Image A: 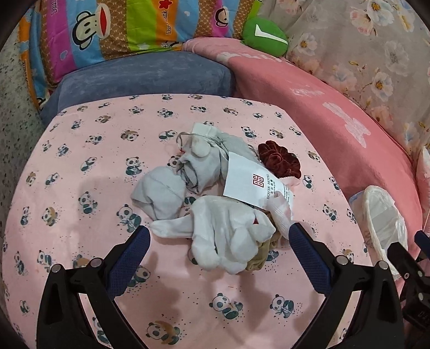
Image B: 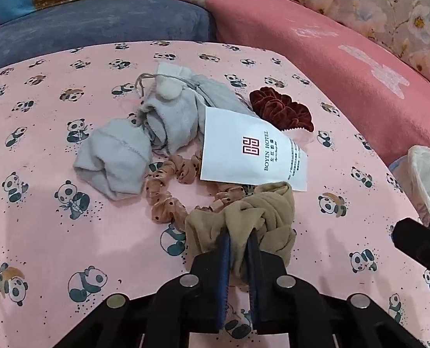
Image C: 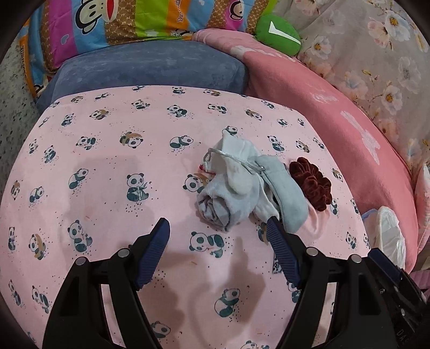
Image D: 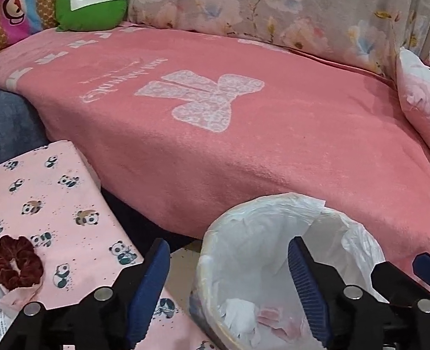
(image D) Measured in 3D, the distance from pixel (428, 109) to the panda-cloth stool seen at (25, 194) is 81.4 centimeters.
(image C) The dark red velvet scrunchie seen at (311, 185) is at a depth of 19.6 centimeters.
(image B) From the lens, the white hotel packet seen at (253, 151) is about 19.8 centimeters away.
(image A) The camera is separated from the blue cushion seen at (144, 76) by 45.5 centimeters.
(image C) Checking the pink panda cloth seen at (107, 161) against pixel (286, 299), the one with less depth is pixel (286, 299).
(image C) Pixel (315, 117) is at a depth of 41.7 centimeters.
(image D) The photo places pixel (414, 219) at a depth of 32.9 centimeters.
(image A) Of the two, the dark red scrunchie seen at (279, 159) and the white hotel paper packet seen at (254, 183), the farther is the dark red scrunchie.
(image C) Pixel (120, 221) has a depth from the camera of 13.8 centimeters.
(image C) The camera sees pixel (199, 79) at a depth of 46.8 centimeters.
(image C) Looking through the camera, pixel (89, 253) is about 11.0 centimeters away.
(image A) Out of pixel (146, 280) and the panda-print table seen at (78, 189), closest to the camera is pixel (146, 280).
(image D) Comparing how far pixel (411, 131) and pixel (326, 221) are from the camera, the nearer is pixel (326, 221).
